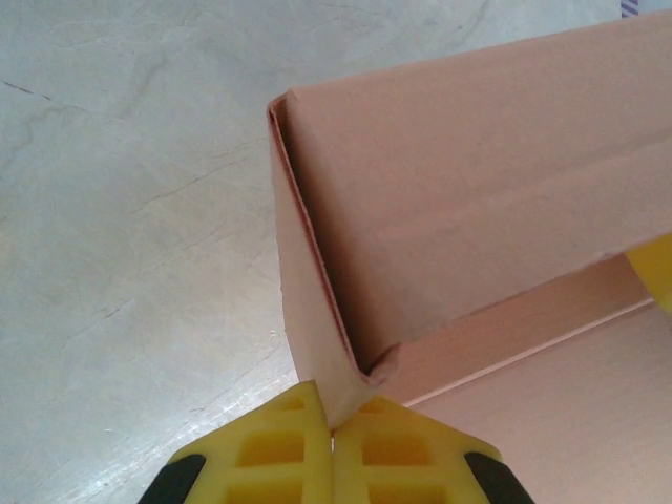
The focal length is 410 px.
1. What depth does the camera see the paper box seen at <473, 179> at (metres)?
0.077 m
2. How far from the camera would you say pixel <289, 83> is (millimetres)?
259 mm
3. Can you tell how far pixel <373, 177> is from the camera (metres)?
0.075 m
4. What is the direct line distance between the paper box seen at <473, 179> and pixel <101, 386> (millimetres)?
223 mm
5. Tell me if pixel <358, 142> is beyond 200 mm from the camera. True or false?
false
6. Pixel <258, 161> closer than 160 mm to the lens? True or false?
false
